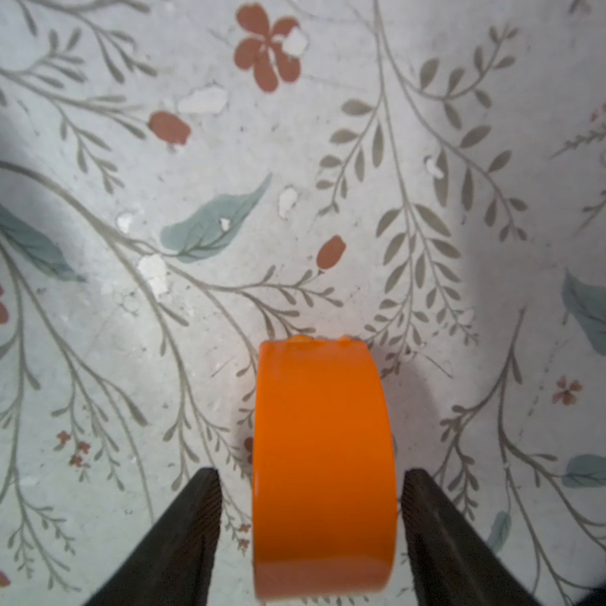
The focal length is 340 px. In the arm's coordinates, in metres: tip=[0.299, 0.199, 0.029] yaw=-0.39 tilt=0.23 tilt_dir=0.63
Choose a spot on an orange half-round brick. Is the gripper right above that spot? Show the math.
Orange half-round brick: pixel (323, 471)
Going straight down, the gripper lands at: (312, 490)
Offset right in the picture ≈ 0.001 m
Offset up in the picture ≈ 0.019 m
Picture right, in the arm's axes = (cos(yaw), sin(yaw)) = (cos(-0.39), sin(-0.39)) = (0.925, -0.380)
Picture up, in the arm's axes = (-sin(yaw), cos(yaw)) = (0.380, 0.925)
Move = offset right · picture right + offset up · picture up = 0.001 · (0.925, -0.380) + 0.019 · (0.380, 0.925) = (0.008, 0.017) m
Goal = tip + move = (0.299, 0.199) + (0.008, 0.017) = (0.307, 0.216) m
Length of the move = √(0.008² + 0.017²) = 0.019 m
Lined up (within 0.02 m)? 0.019 < 0.02, so yes
